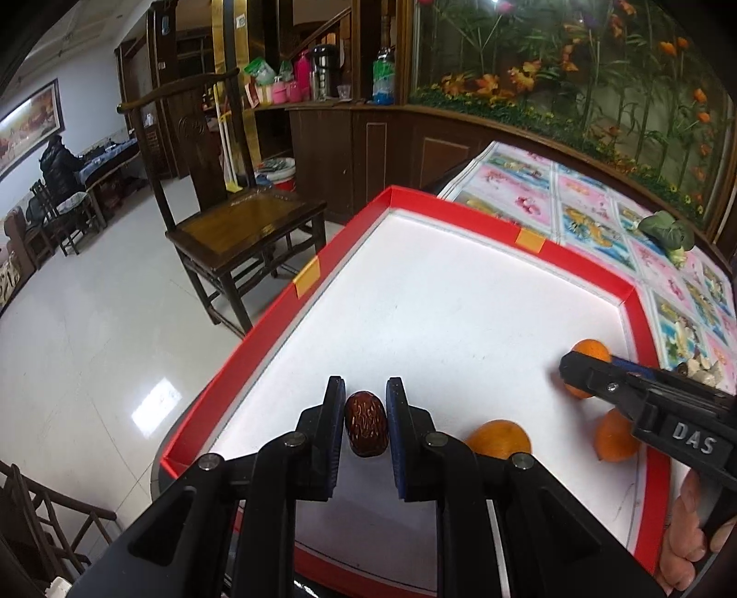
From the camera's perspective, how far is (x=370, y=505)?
103 mm

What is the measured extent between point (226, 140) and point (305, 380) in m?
1.931

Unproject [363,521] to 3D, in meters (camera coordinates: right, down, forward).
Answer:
(-0.001, 0.090, 0.098)

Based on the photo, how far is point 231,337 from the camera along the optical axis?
109.5cm

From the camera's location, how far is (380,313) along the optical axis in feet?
0.570

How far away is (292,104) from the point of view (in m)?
1.227

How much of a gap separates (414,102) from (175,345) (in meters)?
1.617

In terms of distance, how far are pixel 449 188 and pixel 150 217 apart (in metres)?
2.763

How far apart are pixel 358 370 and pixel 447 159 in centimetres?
136.3

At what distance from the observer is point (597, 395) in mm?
100

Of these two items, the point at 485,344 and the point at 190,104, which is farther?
the point at 190,104

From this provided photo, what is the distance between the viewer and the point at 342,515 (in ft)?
0.326

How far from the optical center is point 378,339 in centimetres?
16.1

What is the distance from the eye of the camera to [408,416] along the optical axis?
3.59 inches

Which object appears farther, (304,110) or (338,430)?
(304,110)

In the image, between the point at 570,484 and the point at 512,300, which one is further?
the point at 512,300

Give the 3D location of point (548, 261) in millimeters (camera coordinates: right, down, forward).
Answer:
(163, -45, 214)
